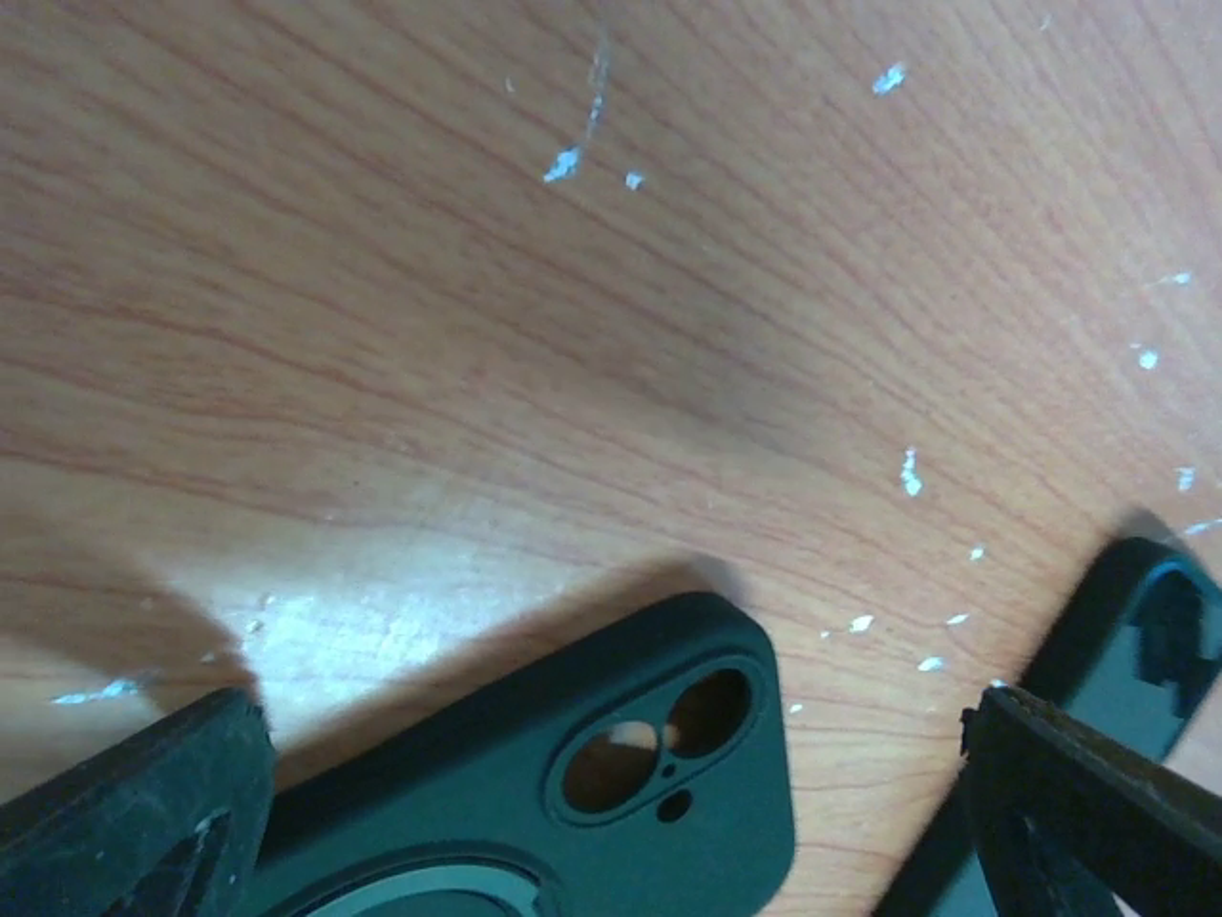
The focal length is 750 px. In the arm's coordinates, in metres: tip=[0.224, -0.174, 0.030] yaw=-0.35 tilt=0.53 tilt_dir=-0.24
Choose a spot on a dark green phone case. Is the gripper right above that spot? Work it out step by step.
Dark green phone case: at (573, 784)
Where the gripper would land: (562, 670)
Offset right in the image ≈ 0.000 m
Offset up in the image ≈ -0.020 m
Image right, in the arm's axes = (cos(yaw), sin(yaw)) = (cos(-0.35), sin(-0.35)) = (0.939, -0.343)
Image up, in the arm's axes = (-sin(yaw), cos(yaw)) = (0.343, 0.939)
Move = offset right × image right + offset up × image up = 0.000 × (0.939, -0.343) + (-0.020) × (0.343, 0.939) = (-0.007, -0.019) m
New position = tip + move = (0.224, -0.174) + (-0.007, -0.019) = (0.217, -0.193) m
Length of the move = √((-0.007)² + (-0.019)²) = 0.02025 m
Lined up (within 0.02 m)? 0.02025 ≥ 0.02, so no
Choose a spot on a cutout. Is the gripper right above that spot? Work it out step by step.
Cutout: at (1146, 640)
Where the gripper would land: (562, 670)
Offset right in the image ≈ 0.157 m
Offset up in the image ≈ -0.045 m, after correcting for the viewing angle (in raw pixels, the point is above the landing spot)
Image right, in the arm's axes = (cos(yaw), sin(yaw)) = (cos(-0.35), sin(-0.35)) = (0.939, -0.343)
Image up, in the arm's axes = (-sin(yaw), cos(yaw)) = (0.343, 0.939)
Move = offset right × image right + offset up × image up = 0.157 × (0.939, -0.343) + (-0.045) × (0.343, 0.939) = (0.132, -0.096) m
New position = tip + move = (0.224, -0.174) + (0.132, -0.096) = (0.356, -0.270) m
Length of the move = √(0.132² + (-0.096)²) = 0.163 m
Lined up (within 0.02 m)? 0.163 ≥ 0.02, so no
